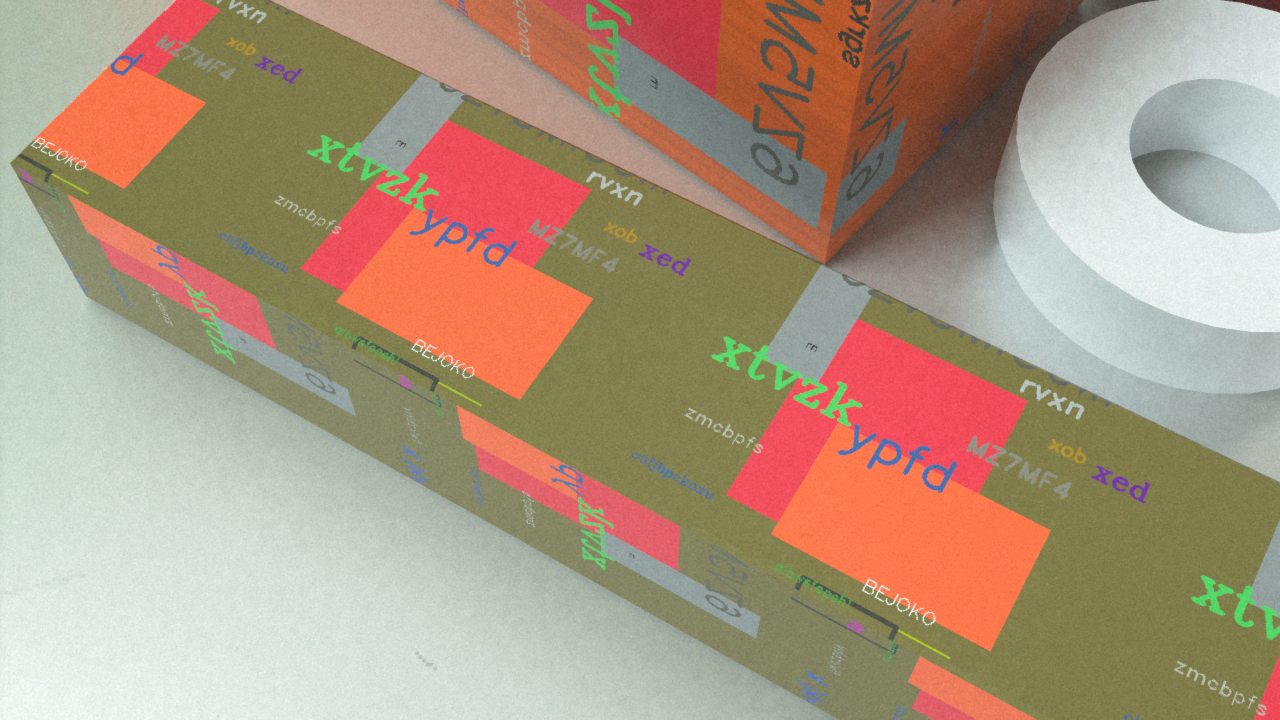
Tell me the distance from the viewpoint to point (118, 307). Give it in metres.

0.251 metres.

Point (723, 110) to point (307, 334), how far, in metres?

0.079 metres.

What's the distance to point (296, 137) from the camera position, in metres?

0.226 metres.

